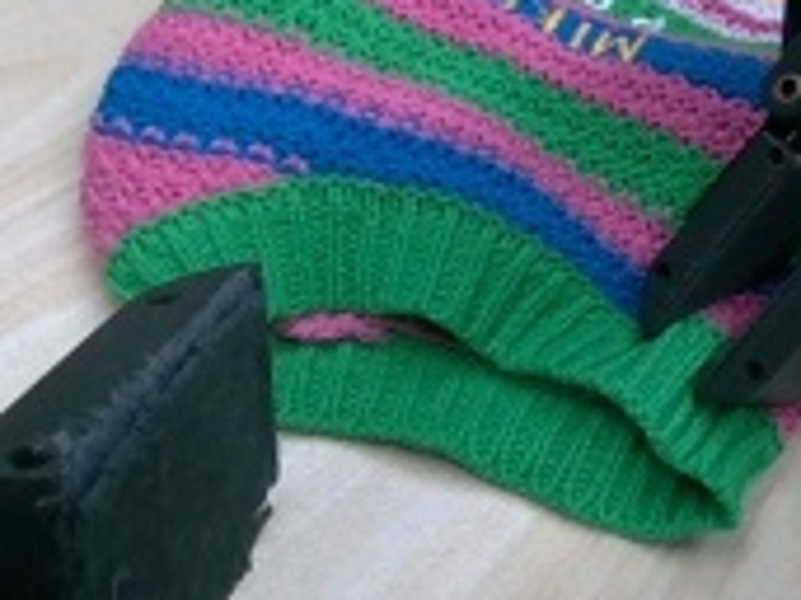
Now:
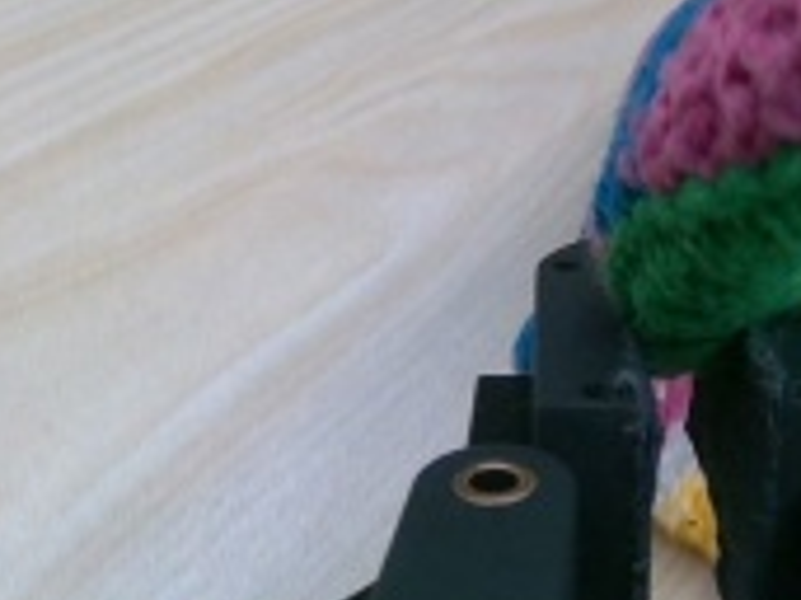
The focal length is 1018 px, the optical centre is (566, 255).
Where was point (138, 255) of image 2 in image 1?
out of view
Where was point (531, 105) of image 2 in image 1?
out of view
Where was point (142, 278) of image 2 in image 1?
out of view
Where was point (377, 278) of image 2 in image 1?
out of view
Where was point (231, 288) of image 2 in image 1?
out of view
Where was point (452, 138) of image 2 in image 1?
out of view
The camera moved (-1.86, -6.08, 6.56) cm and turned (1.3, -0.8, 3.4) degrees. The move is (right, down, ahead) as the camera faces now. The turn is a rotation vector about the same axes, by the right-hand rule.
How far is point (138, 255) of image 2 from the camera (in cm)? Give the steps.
In image 1: out of view, so can't triangulate
Estimated depth ≈ 16.9 cm
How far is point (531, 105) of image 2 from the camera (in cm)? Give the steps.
In image 1: out of view, so can't triangulate
Estimated depth ≈ 21.3 cm
